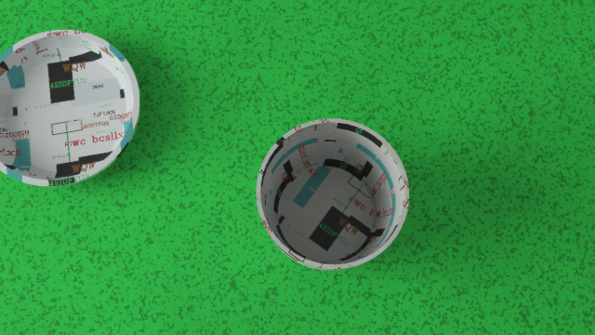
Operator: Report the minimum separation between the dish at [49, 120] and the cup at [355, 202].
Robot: 9 centimetres
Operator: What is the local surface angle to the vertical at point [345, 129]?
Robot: 1 degree
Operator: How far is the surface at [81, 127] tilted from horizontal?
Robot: 0 degrees
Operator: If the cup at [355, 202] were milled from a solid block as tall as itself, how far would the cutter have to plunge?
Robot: 7 centimetres
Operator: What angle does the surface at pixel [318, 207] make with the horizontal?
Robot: 0 degrees
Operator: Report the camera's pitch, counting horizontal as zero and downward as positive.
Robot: 76 degrees
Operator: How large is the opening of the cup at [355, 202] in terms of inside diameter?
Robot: 7 centimetres
